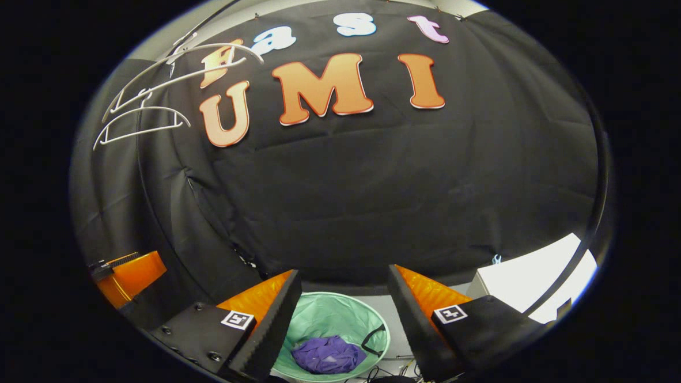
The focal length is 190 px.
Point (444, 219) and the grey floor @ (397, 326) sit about 0.77 metres from each other.
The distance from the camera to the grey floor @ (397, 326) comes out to 0.76 metres.
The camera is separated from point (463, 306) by 0.06 metres.
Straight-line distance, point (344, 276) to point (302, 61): 1.23 metres.
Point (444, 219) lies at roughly 0.75 metres from the camera.
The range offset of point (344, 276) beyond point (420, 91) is 0.34 metres.
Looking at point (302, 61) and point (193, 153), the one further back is point (193, 153).
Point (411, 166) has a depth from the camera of 0.69 metres.
